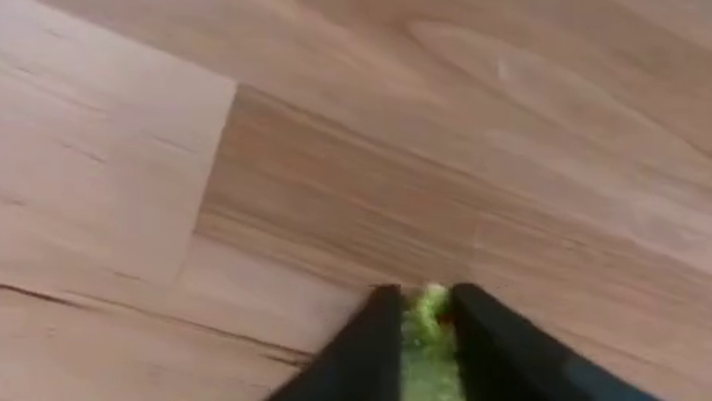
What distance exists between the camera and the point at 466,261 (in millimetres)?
99

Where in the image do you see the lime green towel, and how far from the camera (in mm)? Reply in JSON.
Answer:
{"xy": [426, 310], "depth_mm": 102}

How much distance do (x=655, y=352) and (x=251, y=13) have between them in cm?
10.4

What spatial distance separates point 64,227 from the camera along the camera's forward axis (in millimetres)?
95

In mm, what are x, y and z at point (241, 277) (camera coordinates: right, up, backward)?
(-21, -15, -100)

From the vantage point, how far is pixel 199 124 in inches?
3.47

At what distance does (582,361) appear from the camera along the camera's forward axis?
0.07 meters

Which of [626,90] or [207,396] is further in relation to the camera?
[207,396]

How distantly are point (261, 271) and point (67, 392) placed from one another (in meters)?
0.05

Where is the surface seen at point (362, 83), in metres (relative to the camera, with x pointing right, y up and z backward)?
(0.001, 0.019, -0.085)

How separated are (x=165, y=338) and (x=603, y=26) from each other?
0.319 feet

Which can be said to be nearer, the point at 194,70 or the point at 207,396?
the point at 194,70

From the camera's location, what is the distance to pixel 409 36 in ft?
0.27

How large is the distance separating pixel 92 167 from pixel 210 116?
2.3cm

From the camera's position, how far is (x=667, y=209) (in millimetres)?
94

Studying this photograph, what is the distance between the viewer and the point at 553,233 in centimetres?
9.6

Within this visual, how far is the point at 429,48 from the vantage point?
0.08 m
